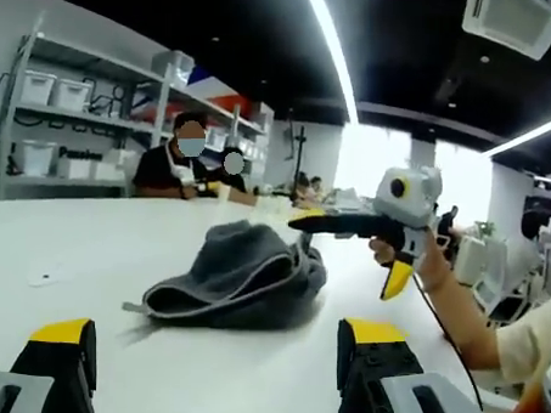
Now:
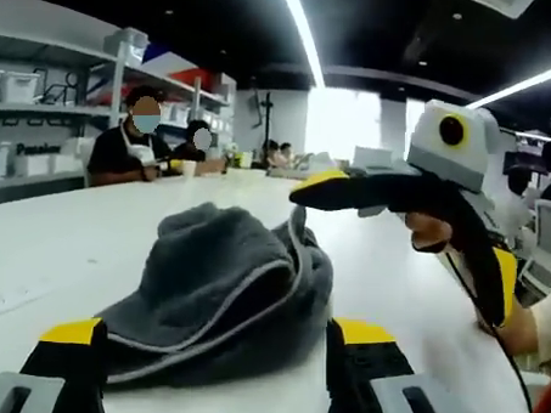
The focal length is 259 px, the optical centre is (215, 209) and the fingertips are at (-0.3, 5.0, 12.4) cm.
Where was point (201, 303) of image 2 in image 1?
[234, 278]
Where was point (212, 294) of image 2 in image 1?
[241, 273]
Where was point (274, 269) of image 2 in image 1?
[280, 258]
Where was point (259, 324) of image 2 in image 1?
[268, 292]
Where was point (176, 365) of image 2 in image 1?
[214, 309]
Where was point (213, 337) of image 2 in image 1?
[239, 296]
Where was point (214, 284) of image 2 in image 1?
[243, 267]
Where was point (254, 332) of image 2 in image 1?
[265, 297]
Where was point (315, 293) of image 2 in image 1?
[308, 283]
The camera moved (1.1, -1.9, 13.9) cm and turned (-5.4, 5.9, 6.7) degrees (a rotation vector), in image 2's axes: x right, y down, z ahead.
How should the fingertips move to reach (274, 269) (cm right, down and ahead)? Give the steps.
Match in image 1: (280, 258)
Lens distortion: small
Corrected for the turn = (280, 258) rotated by (5.4, -5.9, -6.7) degrees = (255, 226)
Parallax in y = 226 - 269 = -43 px
Pixels from centre = 226 - 209 = 17 px
Depth = (focal length * move down - pixels from centre * move ahead) / parallax = (259 * (-1.9) - 17 * 13.9) / (-43) = (-492.1 - 236.3) / (-43) = -728.4 / (-43) = 16.9 cm
Right of the camera: about 4.0 cm
Down from the camera: about 4.1 cm
Offset = (right, down, depth) - fingertips = (4.0, 4.1, 16.9) - (-0.3, 5.0, 12.4) = (4.3, -0.9, 4.5) cm
Between the fingers? no
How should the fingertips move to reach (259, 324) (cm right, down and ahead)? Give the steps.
Match in image 1: (268, 292)
Lens distortion: too large to triangulate
Depth by eye: about 17.4 cm
Right of the camera: about 3.3 cm
Down from the camera: about 8.5 cm
Offset = (right, down, depth) - fingertips = (3.3, 8.5, 17.4) - (-0.3, 5.0, 12.4) = (3.6, 3.5, 5.0) cm
Between the fingers? no
